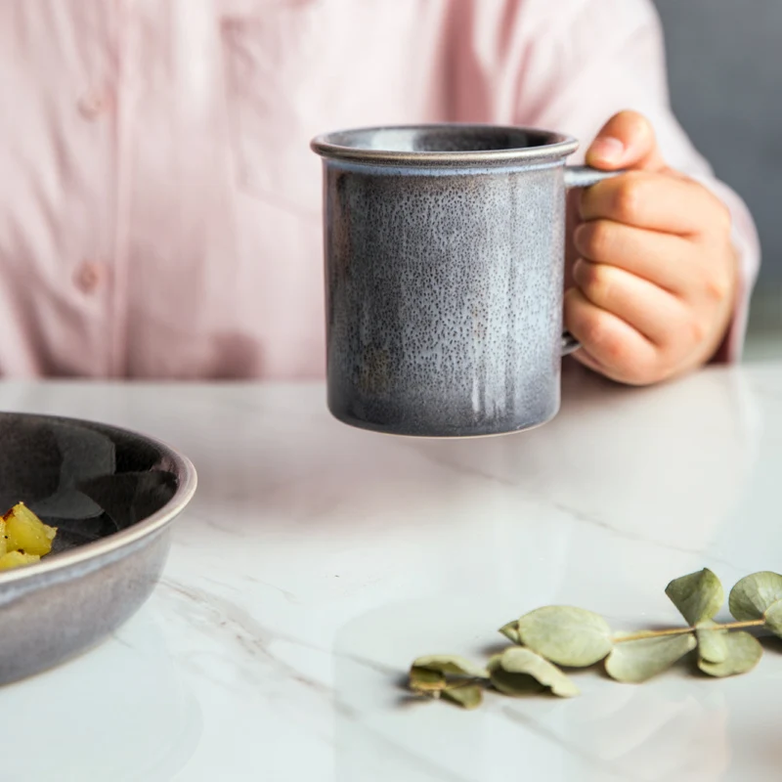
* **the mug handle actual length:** 0.06 meters
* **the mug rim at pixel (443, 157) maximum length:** 0.08 meters
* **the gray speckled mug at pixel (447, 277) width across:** 0.10 meters
